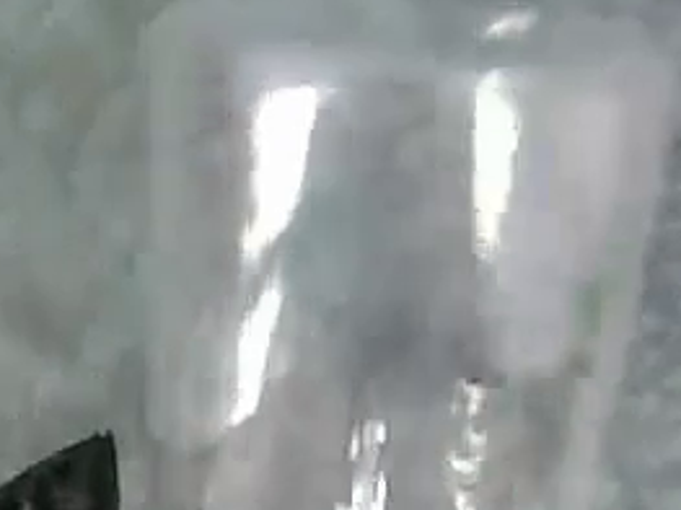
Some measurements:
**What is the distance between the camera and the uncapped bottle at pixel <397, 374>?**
~0.127 metres

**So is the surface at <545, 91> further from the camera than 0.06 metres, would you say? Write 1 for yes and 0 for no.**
1

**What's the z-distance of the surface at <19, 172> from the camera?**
~0.125 metres

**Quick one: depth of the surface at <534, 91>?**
~0.125 metres

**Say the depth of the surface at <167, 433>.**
~0.132 metres

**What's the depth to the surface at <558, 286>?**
~0.132 metres

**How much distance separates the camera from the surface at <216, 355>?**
~0.132 metres

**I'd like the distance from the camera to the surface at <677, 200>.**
~0.130 metres

